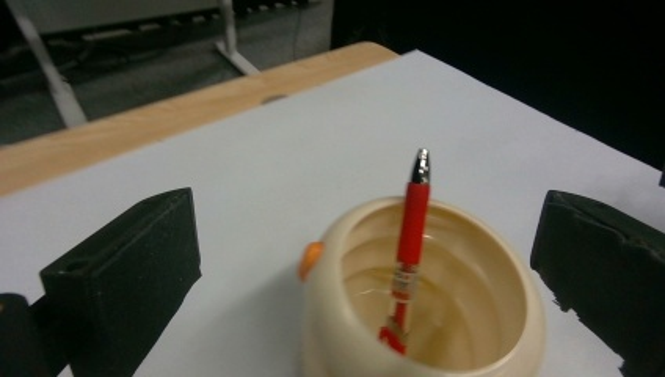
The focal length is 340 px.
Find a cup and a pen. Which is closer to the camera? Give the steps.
Cup: pixel (337, 313), depth ≈ 12.8 cm
Pen: pixel (411, 228), depth ≈ 15.9 cm
Depths: 12.8 < 15.9
Closer to the camera: cup
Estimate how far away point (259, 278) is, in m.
0.239
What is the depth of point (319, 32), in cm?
206.8
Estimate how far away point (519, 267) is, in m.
0.147
